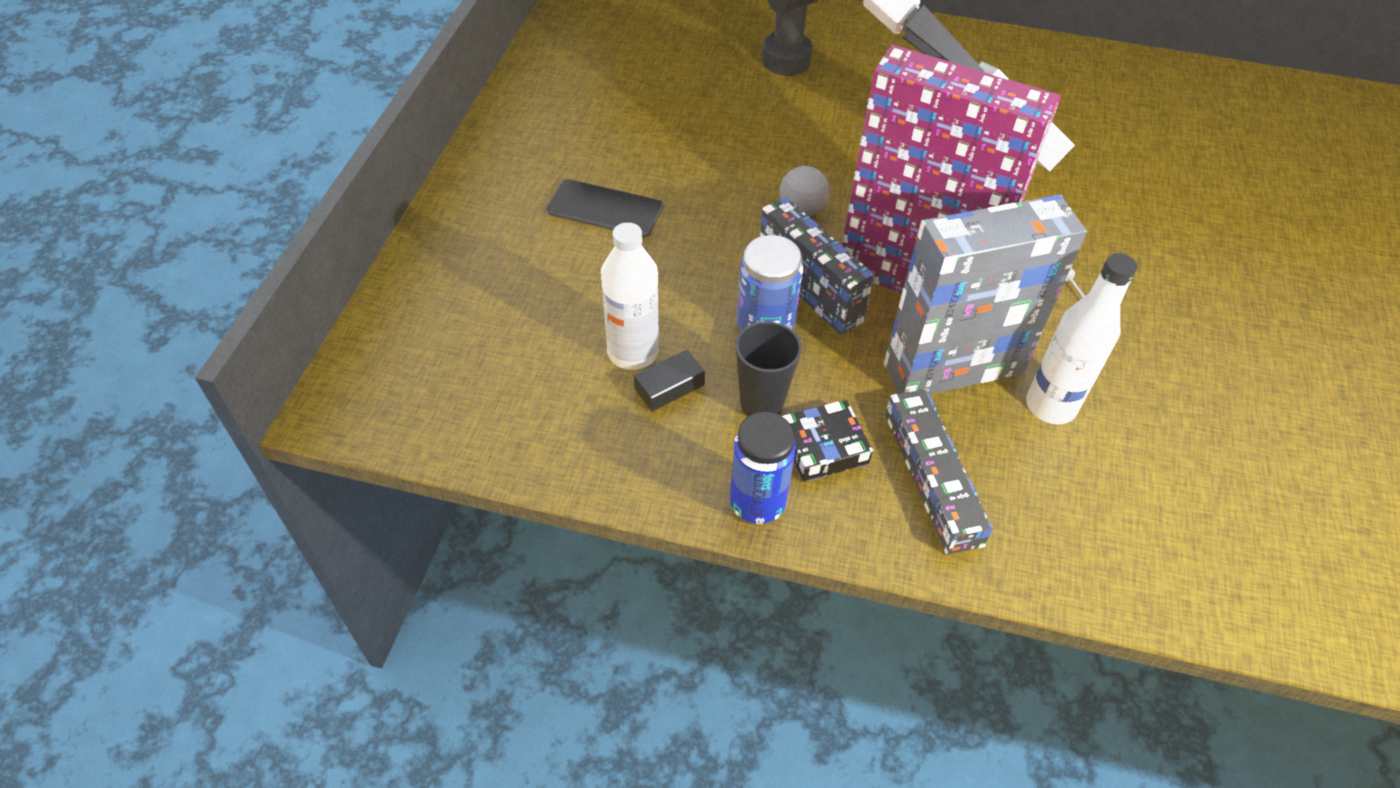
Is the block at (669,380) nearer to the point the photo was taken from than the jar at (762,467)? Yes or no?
no
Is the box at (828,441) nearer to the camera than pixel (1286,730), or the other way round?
the box at (828,441)
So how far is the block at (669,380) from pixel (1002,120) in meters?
0.45 metres
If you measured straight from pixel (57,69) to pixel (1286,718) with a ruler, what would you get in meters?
3.02 metres
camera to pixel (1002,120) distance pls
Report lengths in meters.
1.04 metres
